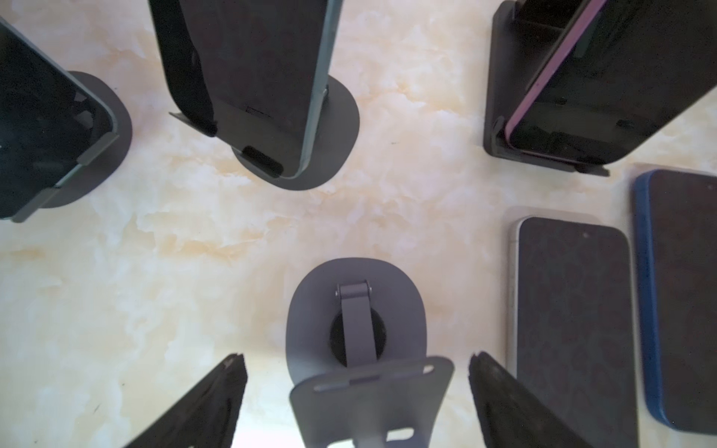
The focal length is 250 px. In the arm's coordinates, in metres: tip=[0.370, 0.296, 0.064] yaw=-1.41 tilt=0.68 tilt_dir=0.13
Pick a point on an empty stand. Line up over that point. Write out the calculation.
Empty stand: pixel (354, 301)
Spot straight below the gripper: (351, 344)
Offset right in the picture: about 0.001 m
Offset up in the picture: about 0.020 m
Picture right, in the arm's axes = (cos(yaw), sin(yaw)) = (cos(-1.41), sin(-1.41)) = (0.160, -0.987)
Picture up, in the arm's axes = (-sin(yaw), cos(yaw)) = (0.987, 0.160)
Move = offset right * picture right + offset up * picture up = 0.001 * (0.160, -0.987) + 0.020 * (0.987, 0.160) = (0.020, 0.002) m
Target = tip + move = (0.370, 0.296) + (0.020, 0.002) = (0.390, 0.298) m
Distance to move = sqrt(0.020^2 + 0.002^2) = 0.02010 m
Lined up before moving (within 0.02 m)? 0.02010 >= 0.02, so no
